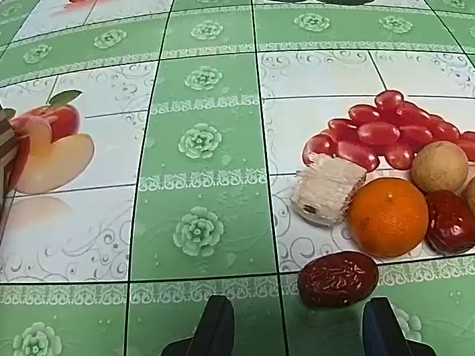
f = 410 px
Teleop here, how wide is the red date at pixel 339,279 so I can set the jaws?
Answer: 1.9 cm.
